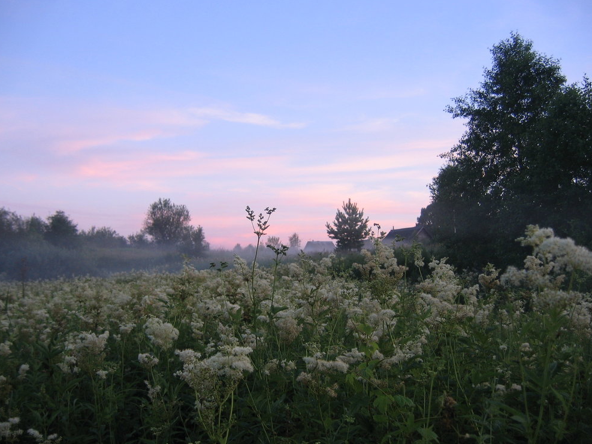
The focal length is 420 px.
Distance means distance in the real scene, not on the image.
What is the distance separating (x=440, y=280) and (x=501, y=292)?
187cm

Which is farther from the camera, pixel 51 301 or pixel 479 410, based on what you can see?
pixel 51 301

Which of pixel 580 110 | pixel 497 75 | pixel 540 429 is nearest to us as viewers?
pixel 540 429

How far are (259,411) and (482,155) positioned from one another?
2525 cm

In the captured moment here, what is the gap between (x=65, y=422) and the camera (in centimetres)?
360

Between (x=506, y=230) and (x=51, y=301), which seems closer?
(x=51, y=301)

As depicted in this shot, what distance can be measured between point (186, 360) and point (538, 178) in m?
22.2

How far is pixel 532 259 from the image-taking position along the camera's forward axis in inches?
104

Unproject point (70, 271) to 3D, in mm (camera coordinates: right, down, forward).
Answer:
(-15469, 3383, 29032)

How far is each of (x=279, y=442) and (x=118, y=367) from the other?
6.52 ft

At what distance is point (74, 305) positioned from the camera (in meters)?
6.71

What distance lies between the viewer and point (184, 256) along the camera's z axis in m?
5.95

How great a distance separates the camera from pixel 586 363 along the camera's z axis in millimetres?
3719

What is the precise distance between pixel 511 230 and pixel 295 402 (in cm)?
2086

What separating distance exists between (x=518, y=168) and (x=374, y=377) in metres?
24.0

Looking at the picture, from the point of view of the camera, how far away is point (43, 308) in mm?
7329

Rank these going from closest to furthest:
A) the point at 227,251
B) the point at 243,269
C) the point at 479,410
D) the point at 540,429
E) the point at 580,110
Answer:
the point at 540,429 < the point at 479,410 < the point at 243,269 < the point at 580,110 < the point at 227,251

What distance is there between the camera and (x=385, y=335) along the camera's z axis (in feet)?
12.5

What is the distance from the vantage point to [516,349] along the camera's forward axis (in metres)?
3.71

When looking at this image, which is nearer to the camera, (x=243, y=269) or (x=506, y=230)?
(x=243, y=269)

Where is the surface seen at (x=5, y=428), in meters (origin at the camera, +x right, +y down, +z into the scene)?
(-2.18, 1.55, 3.18)

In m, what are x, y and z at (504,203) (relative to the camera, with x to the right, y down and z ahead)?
(10.86, -0.96, 21.66)

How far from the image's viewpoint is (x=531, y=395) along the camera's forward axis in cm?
306
